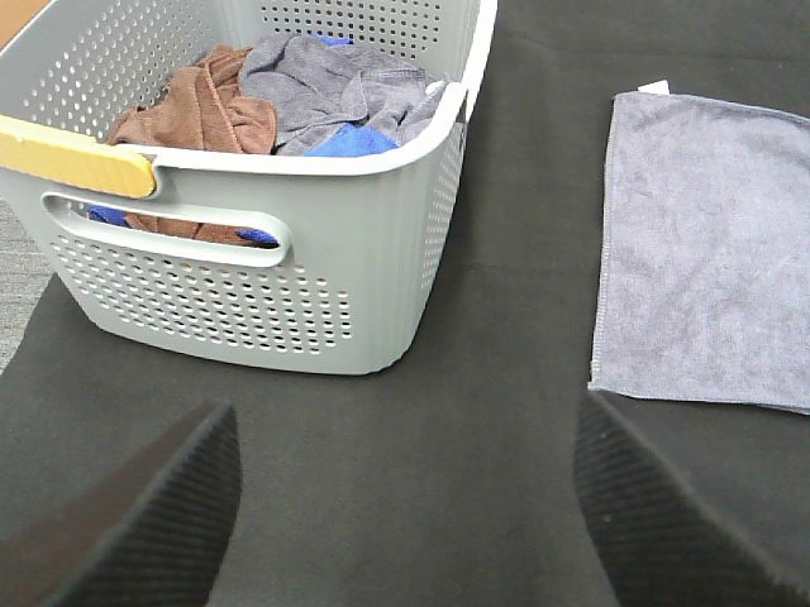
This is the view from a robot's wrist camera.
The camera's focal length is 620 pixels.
Please say if the towel at x=704, y=312 is on the left or right of the tool.
Right
Where do I need to move, side to side and up and down, to be pointing at the brown cloth at x=204, y=114? Use m.
0.147 metres left and 0.017 metres up
With a tolerance of 0.036 metres, is the gripper pointed at the white bin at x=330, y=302? (yes/no)
No
How far does the hand have to reach forward to get level with the brown cloth at x=204, y=114? Use m.
0.399 metres
